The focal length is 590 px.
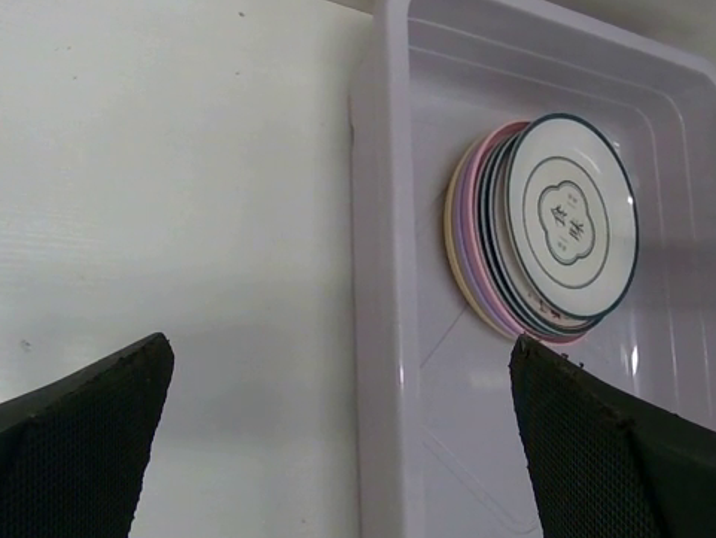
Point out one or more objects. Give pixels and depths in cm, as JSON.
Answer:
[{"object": "countertop", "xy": [109, 185], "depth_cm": 37.3}]

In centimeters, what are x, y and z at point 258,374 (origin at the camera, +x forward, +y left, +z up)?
(40.5, 6.9, -7.3)

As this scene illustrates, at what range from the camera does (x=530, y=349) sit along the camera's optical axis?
0.134 meters

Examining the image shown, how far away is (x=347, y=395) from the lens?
437 millimetres

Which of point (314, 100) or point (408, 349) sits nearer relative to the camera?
point (408, 349)

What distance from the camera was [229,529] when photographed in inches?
14.94

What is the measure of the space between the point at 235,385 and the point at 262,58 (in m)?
0.241

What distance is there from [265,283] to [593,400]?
33.7 centimetres

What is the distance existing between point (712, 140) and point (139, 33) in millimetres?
514

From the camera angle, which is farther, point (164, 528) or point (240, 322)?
point (240, 322)

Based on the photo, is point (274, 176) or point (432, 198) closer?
point (274, 176)

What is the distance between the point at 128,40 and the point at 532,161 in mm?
326

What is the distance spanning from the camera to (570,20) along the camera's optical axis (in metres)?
0.449

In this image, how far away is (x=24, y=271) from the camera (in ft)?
1.126

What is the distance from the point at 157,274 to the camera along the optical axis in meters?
0.380

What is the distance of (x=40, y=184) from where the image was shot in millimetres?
353

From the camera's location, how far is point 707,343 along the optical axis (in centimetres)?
54.7

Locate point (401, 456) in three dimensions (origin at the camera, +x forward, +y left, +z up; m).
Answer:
(0.329, -0.024, -0.106)
